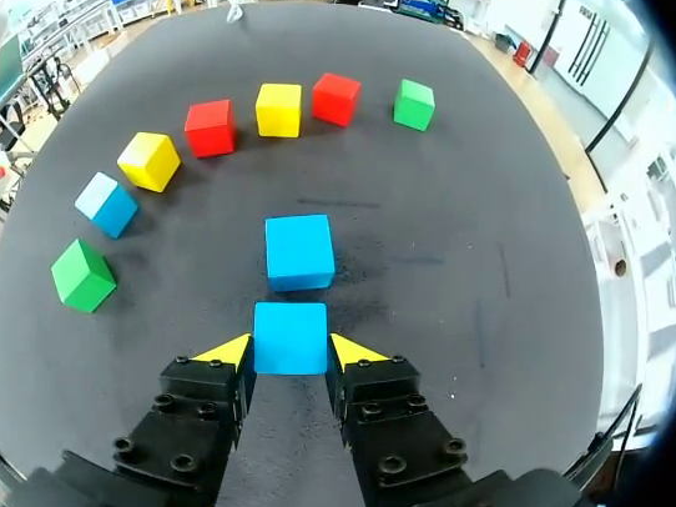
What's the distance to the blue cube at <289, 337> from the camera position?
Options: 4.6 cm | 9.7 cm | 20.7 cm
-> 9.7 cm
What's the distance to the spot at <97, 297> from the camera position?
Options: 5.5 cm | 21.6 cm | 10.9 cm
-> 10.9 cm
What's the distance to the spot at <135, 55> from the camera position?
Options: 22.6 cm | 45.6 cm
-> 22.6 cm
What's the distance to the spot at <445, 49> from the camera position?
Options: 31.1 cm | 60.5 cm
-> 31.1 cm
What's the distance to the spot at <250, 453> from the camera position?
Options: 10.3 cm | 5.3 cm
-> 10.3 cm
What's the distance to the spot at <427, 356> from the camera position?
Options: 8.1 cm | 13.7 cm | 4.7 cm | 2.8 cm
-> 13.7 cm
